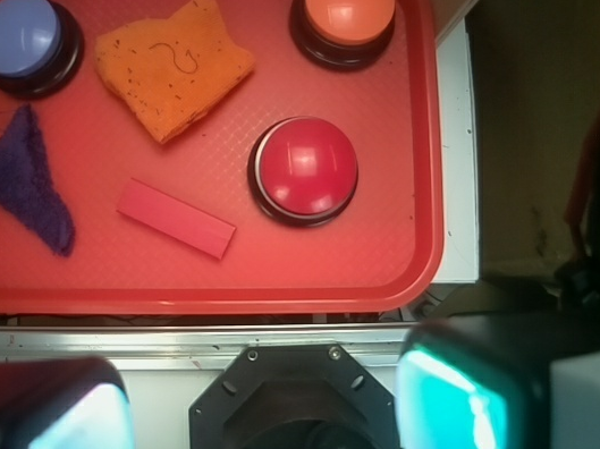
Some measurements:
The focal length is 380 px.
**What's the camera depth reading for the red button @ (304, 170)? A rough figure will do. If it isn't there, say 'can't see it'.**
263 millimeters

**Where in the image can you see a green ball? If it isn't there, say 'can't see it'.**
can't see it

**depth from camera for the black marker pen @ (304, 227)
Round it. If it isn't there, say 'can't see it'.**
can't see it

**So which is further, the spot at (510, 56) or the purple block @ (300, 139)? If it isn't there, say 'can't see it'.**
can't see it

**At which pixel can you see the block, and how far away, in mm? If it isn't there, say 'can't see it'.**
(176, 217), 266 millimeters

